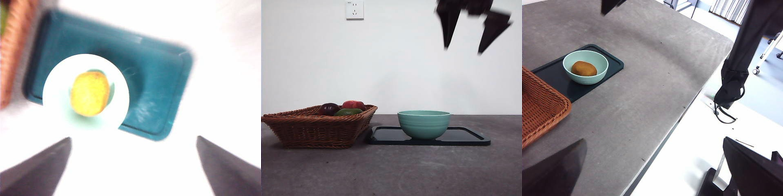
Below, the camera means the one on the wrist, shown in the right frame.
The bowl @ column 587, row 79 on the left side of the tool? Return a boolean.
True
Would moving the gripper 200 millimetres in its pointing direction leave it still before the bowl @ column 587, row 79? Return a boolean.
True
